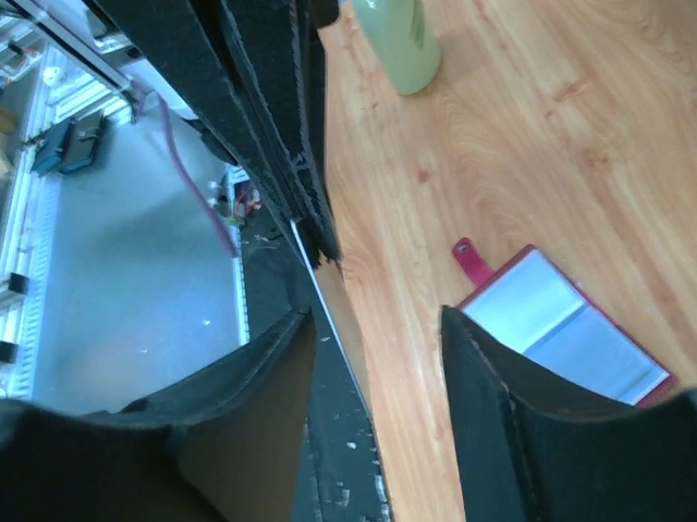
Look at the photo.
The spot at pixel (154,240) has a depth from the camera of 65.3 cm.
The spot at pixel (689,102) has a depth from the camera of 39.9 cm.
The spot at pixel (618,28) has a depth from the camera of 46.0 cm.
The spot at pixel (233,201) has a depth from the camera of 60.7 cm.
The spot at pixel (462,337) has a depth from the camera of 11.0 cm.
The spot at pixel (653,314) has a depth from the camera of 35.3 cm.
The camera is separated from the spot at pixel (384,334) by 45.2 cm.
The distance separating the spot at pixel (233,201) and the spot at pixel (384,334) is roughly 28.0 cm.
